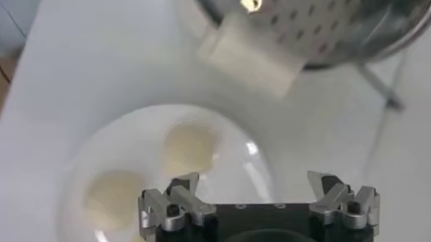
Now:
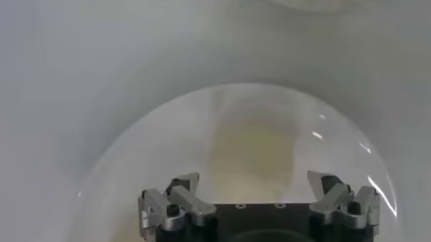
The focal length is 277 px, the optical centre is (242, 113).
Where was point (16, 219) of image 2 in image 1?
[17, 164]
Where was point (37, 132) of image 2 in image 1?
[46, 111]
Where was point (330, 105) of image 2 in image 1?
[239, 133]
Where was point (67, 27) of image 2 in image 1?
[82, 49]
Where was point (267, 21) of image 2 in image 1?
[211, 73]
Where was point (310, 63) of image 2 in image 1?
[232, 105]
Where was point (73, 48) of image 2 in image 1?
[83, 64]
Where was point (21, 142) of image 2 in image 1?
[33, 115]
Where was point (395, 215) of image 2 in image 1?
hidden
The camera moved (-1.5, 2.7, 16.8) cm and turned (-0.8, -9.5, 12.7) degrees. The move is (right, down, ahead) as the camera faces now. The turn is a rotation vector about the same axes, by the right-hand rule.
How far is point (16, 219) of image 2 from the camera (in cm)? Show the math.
In image 1: (17, 164)
Lens distortion: small
Without the rotation = (17, 164) rotated by (0.8, 9.5, -12.7) degrees = (99, 193)
Shift in x = 99 − 16 = 83 px
Pixels from centre = 99 − 242 = -143 px
Depth = (focal length × move right − pixels from centre × move ahead) ÷ shift = (277 × (-1.5) − (-143) × 16.8) ÷ 83 = (-415.5 − (-2402.4)) ÷ 83 = 1986.9 ÷ 83 = 23.9 cm
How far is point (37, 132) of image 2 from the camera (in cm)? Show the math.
In image 1: (46, 111)
Lens distortion: small
Without the rotation = (46, 111) rotated by (0.8, 9.5, -12.7) degrees = (111, 142)
Shift in x = 111 − 37 = 74 px
Pixels from centre = 111 − 242 = -131 px
Depth = (focal length × move right − pixels from centre × move ahead) ÷ shift = (277 × (-1.5) − (-131) × 16.8) ÷ 74 = (-415.5 − (-2200.8)) ÷ 74 = 1785.3 ÷ 74 = 24.1 cm
